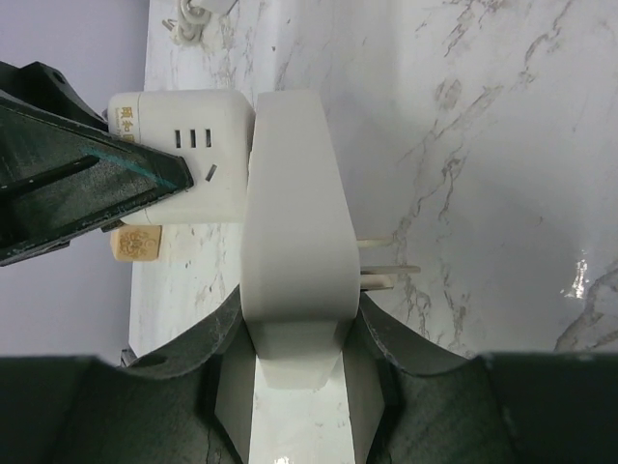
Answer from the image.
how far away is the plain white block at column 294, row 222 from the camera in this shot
Depth: 102 mm.

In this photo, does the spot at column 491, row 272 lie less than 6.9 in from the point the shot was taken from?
Yes.

